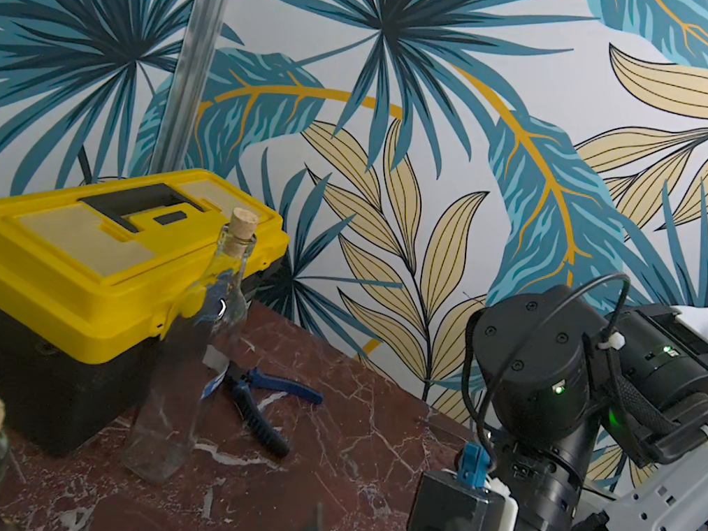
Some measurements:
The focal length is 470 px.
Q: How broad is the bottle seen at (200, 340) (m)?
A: ~0.057 m
